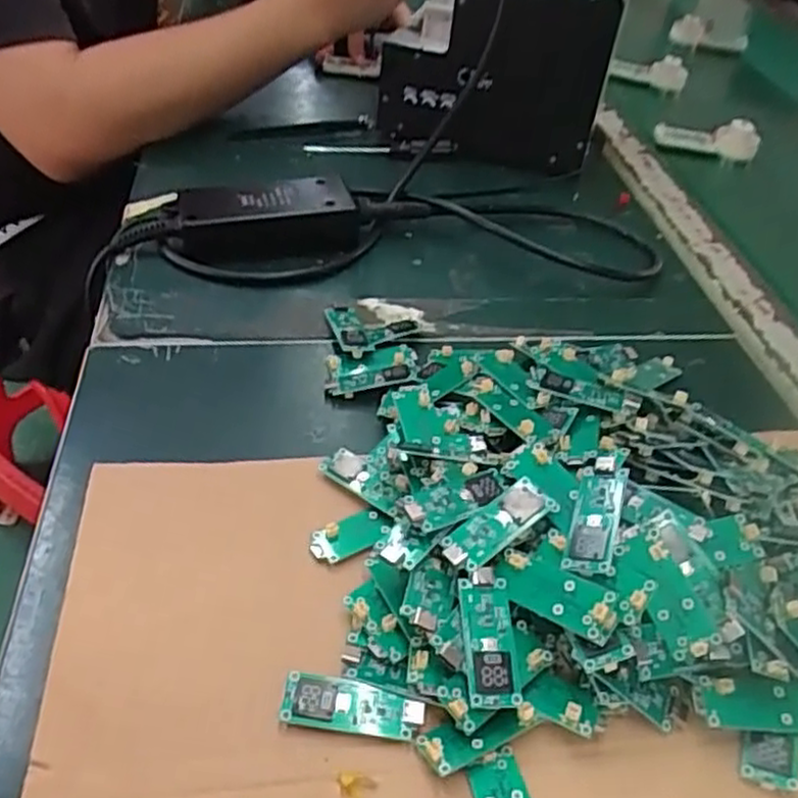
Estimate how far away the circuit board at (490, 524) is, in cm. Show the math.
Edge pixels: (449, 562), (540, 493)
True size ≈ 4.7 cm
Size in the image = √((540 - 449)² + (562 - 493)²) = 114 px
Focal length ≈ 750 px
Distance = focal length · true size / size in the image = 750 · 4.7 / 114 = 30.9 cm
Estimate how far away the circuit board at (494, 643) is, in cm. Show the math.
Edge pixels: (482, 585), (496, 709)
True size ≈ 4.7 cm
Size in the image = √((496 - 482)² + (709 - 585)²) = 125 px
Distance = focal length · true size / size in the image = 750 · 4.7 / 125 = 28.2 cm
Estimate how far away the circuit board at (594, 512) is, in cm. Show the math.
Edge pixels: (606, 452), (585, 575)
True size ≈ 5.1 cm
Size in the image = √((606 - 585)² + (575 - 452)²) = 125 px
Distance = focal length · true size / size in the image = 750 · 5.1 / 125 = 30.6 cm
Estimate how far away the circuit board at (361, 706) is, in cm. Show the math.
Edge pixels: (281, 696), (424, 718)
True size ≈ 5.3 cm
Size in the image = √((424 - 281)² + (718 - 696)²) = 145 px
Distance = focal length · true size / size in the image = 750 · 5.3 / 145 = 27.4 cm
